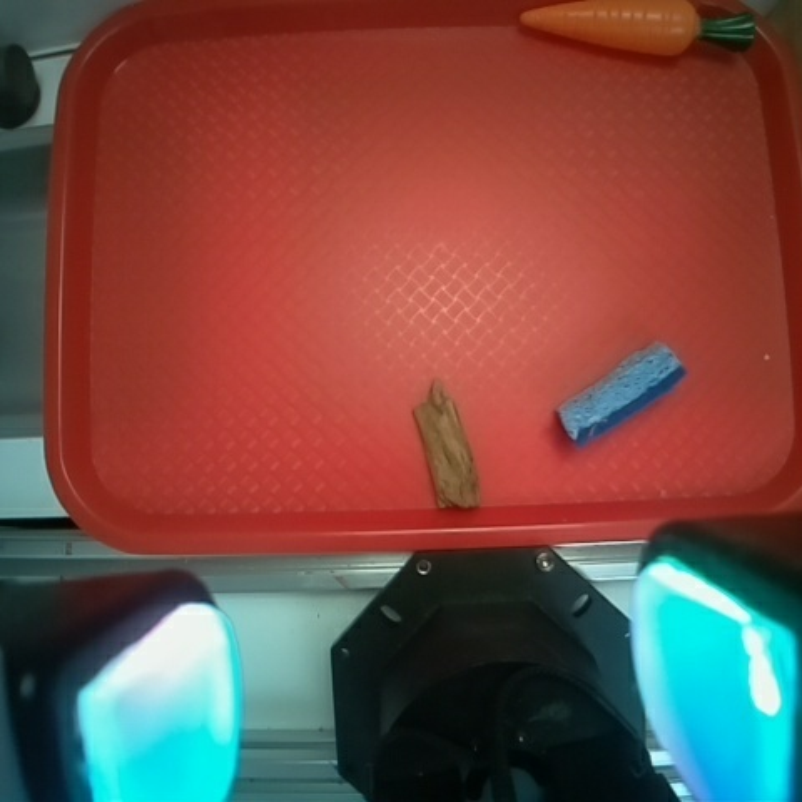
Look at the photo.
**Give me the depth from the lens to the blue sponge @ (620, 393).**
approx. 10.7 inches

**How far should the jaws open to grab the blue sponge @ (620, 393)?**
approx. 0.9 inches

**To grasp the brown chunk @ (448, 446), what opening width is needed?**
approx. 0.9 inches

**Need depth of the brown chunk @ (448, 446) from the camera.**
approx. 11.0 inches

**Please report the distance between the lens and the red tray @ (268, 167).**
approx. 11.5 inches

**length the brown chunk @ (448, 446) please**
approx. 2.5 inches

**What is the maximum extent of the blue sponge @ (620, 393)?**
approx. 2.7 inches

